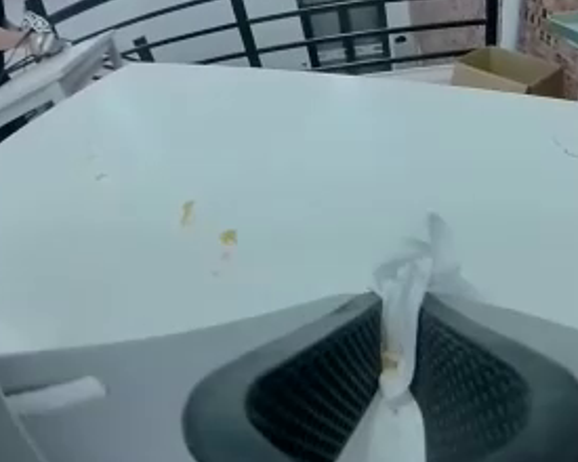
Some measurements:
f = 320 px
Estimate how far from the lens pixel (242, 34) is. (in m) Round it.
1.53 meters
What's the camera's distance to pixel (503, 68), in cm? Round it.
108 centimeters
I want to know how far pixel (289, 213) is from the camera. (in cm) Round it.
17 centimeters
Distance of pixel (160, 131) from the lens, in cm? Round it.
30 centimeters
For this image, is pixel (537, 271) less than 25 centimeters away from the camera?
yes
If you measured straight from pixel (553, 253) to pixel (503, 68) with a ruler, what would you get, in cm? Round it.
151 centimeters
